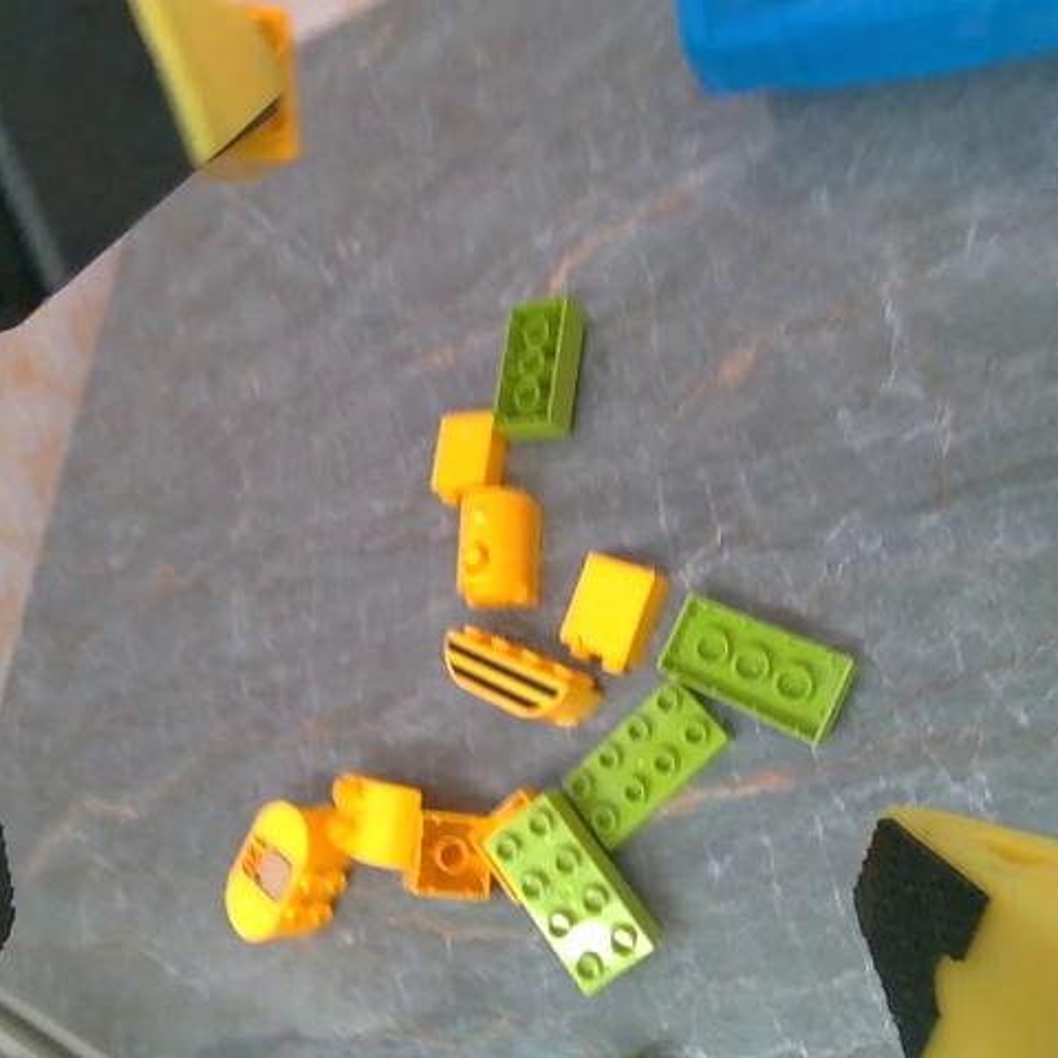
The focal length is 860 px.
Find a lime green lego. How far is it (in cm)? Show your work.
Location: (668, 739)
Endpoints: (583, 819), (701, 707)
Apparent size = √((701 − 583)² + (819 − 707)²) = 163 px
Actual size ≈ 6.4 cm
Distance from the camera = focal length × actual size / apparent size = 860 × 6.4 / 163 = 33.8 cm
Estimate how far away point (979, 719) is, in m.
0.275
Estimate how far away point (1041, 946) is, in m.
0.067
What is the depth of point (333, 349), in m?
0.529
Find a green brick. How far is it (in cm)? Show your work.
Location: (589, 915)
Endpoints: (533, 918), (612, 862)
Apparent size = √((612 − 533)² + (918 − 862)²) = 97 px
Actual size ≈ 3.6 cm
Distance from the camera = focal length × actual size / apparent size = 860 × 3.6 / 97 = 31.9 cm
